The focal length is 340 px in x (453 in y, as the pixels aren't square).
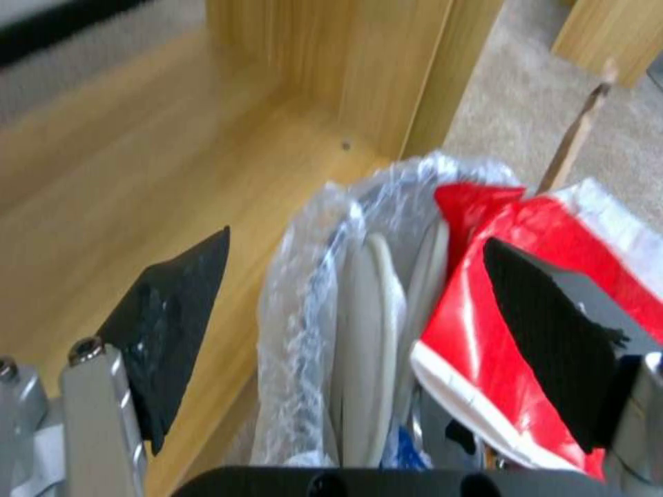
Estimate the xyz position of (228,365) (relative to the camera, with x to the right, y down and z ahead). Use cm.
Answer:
(-9.3, 7.8, 30.6)

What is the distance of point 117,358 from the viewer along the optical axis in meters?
0.073

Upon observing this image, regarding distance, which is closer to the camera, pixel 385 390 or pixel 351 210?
pixel 385 390

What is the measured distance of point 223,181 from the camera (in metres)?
0.415

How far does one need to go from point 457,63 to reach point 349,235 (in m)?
0.374

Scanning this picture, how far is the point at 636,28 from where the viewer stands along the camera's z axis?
0.838 m

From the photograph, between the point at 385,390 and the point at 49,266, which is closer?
the point at 385,390

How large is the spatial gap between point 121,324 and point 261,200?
13.12 inches

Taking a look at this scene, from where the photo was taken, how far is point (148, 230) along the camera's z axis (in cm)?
36.4

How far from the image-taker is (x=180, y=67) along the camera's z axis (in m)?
0.528

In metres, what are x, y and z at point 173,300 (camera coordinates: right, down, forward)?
(-0.042, 0.010, 0.089)

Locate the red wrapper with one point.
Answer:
(483, 303)

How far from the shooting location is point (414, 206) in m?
0.234

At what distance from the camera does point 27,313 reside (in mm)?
307

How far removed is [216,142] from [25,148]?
0.729 feet

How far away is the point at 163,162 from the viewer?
41.9cm

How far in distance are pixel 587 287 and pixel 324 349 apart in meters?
0.117

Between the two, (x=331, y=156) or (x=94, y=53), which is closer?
(x=331, y=156)
